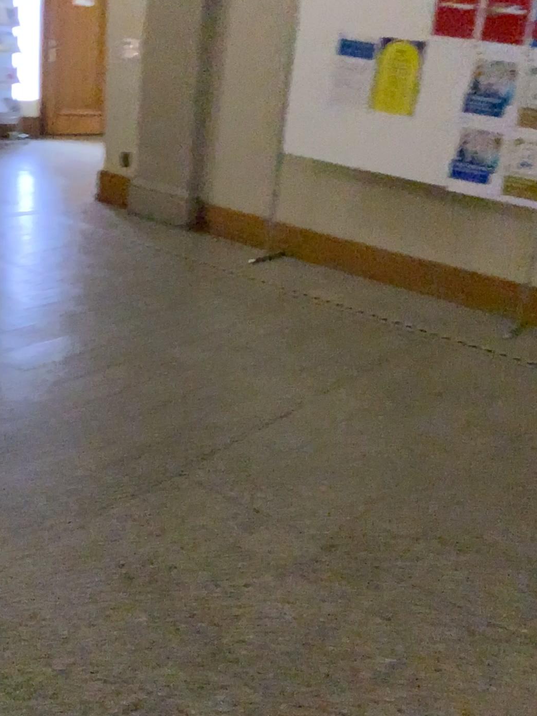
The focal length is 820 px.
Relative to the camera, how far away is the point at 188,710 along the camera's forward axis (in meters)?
1.84

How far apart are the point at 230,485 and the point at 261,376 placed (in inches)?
40.3

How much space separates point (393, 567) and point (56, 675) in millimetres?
1036

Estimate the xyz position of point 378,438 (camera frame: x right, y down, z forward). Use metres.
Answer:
(0.44, 0.33, 3.30)

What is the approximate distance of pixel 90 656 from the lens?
1.97m

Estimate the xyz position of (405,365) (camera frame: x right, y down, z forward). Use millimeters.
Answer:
(696, 37, 4156)

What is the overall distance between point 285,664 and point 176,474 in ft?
3.20

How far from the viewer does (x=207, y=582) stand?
7.52ft

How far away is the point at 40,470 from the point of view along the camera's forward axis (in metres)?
2.76

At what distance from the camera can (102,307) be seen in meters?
4.45

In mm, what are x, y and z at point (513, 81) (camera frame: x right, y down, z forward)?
(1374, -1544, 4542)

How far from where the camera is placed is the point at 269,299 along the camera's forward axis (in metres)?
4.98

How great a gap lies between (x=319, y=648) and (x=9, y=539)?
3.10ft

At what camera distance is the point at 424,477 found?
9.96 ft

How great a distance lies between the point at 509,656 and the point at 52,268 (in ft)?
12.1

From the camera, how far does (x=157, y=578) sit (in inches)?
90.0

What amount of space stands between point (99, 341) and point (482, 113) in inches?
99.4

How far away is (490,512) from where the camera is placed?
2.85 metres
